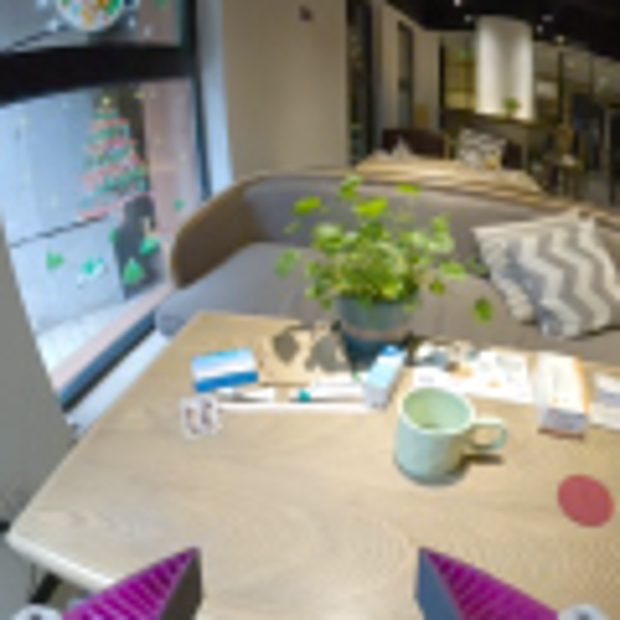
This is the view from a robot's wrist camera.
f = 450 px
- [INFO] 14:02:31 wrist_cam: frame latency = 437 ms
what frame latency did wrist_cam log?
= 437 ms
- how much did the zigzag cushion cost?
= Can't tell from a photo.
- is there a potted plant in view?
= Yes, there's a leafy green plant in a pot on the table.
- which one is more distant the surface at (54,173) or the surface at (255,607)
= surface at (54,173)
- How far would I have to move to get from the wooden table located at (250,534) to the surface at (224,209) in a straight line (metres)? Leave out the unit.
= 1.44
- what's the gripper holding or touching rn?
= Nothing, the jaws are open and empty.
